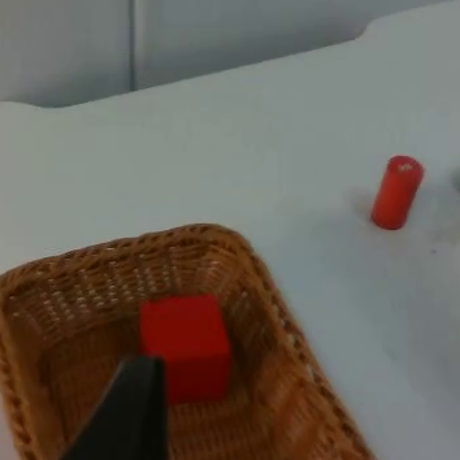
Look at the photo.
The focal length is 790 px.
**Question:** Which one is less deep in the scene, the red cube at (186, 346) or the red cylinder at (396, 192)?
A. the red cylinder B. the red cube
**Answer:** B. the red cube

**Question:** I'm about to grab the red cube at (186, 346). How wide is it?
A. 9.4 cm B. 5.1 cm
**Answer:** B. 5.1 cm

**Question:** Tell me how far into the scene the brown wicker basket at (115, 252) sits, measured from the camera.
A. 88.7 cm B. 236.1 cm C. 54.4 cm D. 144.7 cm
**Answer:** C. 54.4 cm

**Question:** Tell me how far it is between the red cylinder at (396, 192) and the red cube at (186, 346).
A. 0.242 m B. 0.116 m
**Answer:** A. 0.242 m

